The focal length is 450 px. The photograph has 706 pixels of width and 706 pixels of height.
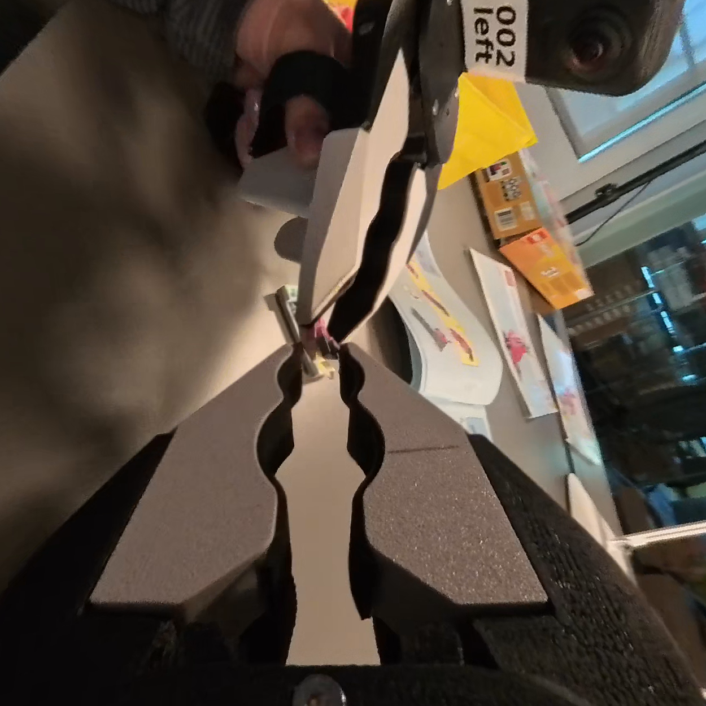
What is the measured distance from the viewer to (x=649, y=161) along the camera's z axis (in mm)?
3407

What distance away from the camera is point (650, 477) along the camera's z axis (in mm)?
4342

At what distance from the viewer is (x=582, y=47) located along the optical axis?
7.61 inches

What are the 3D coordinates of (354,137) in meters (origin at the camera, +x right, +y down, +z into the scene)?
(-0.001, -0.067, 0.152)

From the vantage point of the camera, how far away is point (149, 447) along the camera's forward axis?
8.8 cm

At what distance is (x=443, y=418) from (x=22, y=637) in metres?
0.082

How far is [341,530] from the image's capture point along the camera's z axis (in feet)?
0.671

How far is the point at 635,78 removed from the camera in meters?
0.190

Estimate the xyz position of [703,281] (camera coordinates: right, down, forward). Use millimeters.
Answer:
(2613, -491, 3687)

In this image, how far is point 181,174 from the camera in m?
0.213

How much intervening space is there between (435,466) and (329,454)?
0.451 feet

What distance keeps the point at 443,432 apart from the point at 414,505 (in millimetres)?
22

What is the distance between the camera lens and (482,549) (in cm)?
7.1

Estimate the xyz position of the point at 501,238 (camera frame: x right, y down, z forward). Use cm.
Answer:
(19.4, -14.6, 63.9)

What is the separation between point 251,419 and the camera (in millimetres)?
97

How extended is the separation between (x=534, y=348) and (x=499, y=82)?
0.305 meters

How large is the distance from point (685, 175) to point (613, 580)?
12.822 ft
